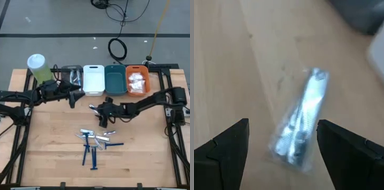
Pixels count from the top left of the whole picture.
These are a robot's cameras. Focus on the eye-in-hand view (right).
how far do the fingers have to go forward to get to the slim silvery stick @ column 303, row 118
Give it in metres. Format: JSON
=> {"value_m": 0.021}
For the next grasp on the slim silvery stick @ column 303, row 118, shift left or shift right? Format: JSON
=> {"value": "right"}
